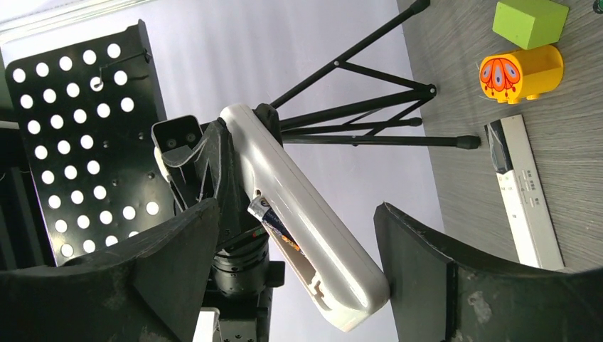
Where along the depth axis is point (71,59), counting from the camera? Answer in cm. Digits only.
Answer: 49
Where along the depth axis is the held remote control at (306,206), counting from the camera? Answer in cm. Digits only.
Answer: 14
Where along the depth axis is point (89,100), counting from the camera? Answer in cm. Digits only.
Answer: 49
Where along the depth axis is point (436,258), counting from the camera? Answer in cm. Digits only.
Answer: 8
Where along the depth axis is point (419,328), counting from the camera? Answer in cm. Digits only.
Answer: 9
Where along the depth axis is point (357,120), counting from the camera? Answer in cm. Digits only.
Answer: 56
